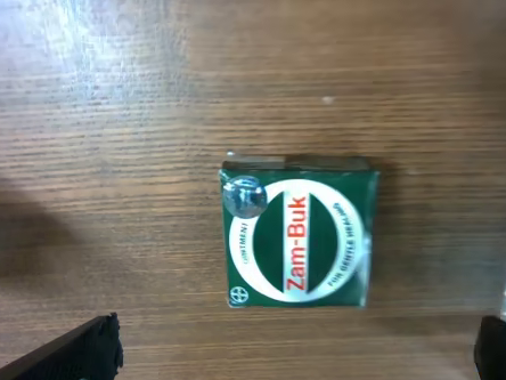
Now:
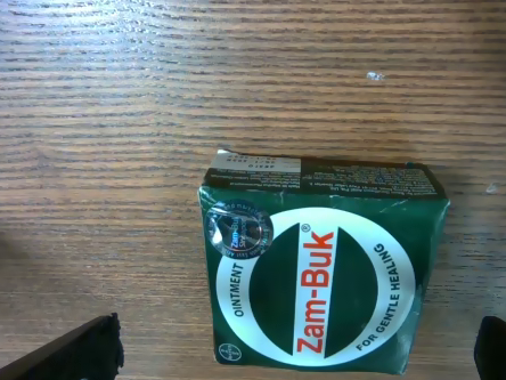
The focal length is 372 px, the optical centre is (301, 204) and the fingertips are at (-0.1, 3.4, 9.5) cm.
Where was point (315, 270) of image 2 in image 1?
[296, 224]
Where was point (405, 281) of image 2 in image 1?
[355, 229]
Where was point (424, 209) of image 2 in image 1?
[362, 177]
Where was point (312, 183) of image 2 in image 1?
[291, 165]
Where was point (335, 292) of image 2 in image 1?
[310, 240]
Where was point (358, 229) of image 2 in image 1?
[321, 193]
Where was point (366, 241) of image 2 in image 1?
[327, 201]
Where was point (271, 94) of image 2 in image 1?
[262, 114]
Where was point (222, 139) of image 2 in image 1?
[230, 145]
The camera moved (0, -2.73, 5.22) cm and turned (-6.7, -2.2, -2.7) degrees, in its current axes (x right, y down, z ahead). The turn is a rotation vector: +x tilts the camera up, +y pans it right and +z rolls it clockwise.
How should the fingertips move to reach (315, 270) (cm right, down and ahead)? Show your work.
Match in image 1: (296, 224)
Lens distortion: small
With the camera's turn undone = (296, 224) rotated by (6.7, 2.2, 2.7) degrees = (310, 181)
Disparity in y = 181 − 270 = -89 px
Pixels from centre = 181 − 204 = -23 px
Depth = (focal length × move down − pixels from centre × move ahead) ÷ disparity = (372 × (-2.73) − (-23) × 5.22) ÷ (-89) = (-1015.56 − (-120.06)) ÷ (-89) = -895.5 ÷ (-89) = 10.1 cm
Right of the camera = (x − centre x) × depth ÷ focal length = (315 − 301) × 10.1 ÷ 372 = 0.4 cm
Down from the camera = (y − centre y) × depth ÷ focal length = (270 − 204) × 10.1 ÷ 372 = 1.8 cm
Offset = (right, down, depth) − fingertips = (0.4, 1.8, 10.1) − (-0.1, 3.4, 9.5) = (0.5, -1.6, 0.6) cm
Would the fingertips close on that exact spot? maybe
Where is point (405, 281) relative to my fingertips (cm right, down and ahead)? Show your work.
Match in image 1: (355, 229)
Lens distortion: small
With the camera's turn undone = (355, 229) rotated by (6.7, 2.2, 2.7) degrees = (369, 188)
Disparity in y = 188 − 281 = -93 px
Pixels from centre = 188 − 204 = -16 px
Depth = (focal length × move down − pixels from centre × move ahead) ÷ disparity = (372 × (-2.73) − (-16) × 5.22) ÷ (-93) = (-1015.56 − (-83.52)) ÷ (-93) = -932.04 ÷ (-93) = 10.0 cm
Right of the camera = (x − centre x) × depth ÷ focal length = (405 − 301) × 10.0 ÷ 372 = 2.8 cm
Down from the camera = (y − centre y) × depth ÷ focal length = (281 − 204) × 10.0 ÷ 372 = 2.1 cm
Offset = (right, down, depth) − fingertips = (2.8, 2.1, 10.0) − (-0.1, 3.4, 9.5) = (2.9, -1.3, 0.5) cm
Would the fingertips close on that exact spot? maybe
